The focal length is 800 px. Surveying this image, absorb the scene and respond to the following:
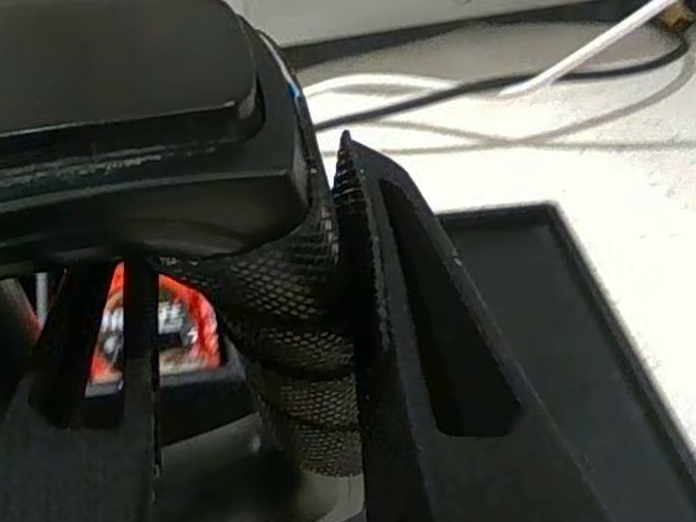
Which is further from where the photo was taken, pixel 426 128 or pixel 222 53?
pixel 426 128

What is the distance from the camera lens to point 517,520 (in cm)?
7.4

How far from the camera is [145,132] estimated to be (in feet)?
0.25

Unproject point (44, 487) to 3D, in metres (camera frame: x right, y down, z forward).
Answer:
(-0.028, 0.021, 0.072)

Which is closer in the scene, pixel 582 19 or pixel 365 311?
pixel 365 311

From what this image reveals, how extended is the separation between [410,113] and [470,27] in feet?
0.39

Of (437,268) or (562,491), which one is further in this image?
(437,268)

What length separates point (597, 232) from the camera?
48.5 cm

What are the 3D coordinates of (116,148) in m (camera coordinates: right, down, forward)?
(-0.022, -0.011, 0.075)

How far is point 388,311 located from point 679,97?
53.5cm

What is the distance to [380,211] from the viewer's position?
0.11 m

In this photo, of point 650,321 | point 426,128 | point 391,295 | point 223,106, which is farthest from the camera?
point 426,128

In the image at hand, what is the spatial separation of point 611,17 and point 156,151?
2.031 ft

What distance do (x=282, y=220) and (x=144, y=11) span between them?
2.7 cm

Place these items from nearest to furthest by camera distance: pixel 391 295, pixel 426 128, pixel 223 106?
pixel 223 106 → pixel 391 295 → pixel 426 128

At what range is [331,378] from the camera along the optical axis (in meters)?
0.12

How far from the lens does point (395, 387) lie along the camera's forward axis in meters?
0.09

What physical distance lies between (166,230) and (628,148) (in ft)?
1.63

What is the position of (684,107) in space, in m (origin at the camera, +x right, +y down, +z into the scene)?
(0.214, -0.102, 0.566)

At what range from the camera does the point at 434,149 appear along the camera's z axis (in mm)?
524

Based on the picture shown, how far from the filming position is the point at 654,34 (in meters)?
0.62

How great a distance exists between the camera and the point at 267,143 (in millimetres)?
82

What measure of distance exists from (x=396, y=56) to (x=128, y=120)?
54.0 cm
